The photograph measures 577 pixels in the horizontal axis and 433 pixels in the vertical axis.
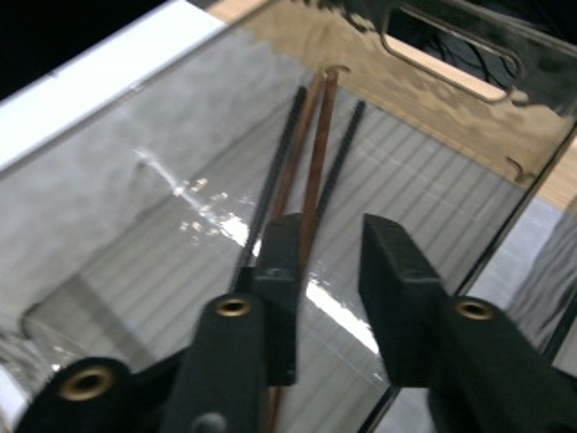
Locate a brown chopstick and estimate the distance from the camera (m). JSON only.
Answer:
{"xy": [312, 170], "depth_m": 0.233}

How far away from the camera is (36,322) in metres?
0.191

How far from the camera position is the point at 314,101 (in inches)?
10.22

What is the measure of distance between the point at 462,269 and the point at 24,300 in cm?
21.8

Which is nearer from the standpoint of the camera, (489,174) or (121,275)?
(121,275)

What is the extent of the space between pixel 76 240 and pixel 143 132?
0.063 metres

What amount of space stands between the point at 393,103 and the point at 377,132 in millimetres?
28

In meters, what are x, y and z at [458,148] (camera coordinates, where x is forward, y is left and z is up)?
(0.241, -0.106, 0.042)

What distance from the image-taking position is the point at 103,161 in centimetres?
17.8

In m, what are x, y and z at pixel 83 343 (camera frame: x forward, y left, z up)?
(0.186, 0.097, -0.060)

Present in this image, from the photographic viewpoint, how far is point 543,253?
7.73 inches

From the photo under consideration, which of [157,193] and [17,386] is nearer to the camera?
[17,386]

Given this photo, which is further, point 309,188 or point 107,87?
point 107,87

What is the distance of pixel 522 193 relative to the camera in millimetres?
223

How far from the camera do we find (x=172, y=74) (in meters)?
0.181

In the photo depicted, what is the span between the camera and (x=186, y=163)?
222 millimetres

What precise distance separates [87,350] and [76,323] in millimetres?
15

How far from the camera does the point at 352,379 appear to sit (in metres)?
0.177
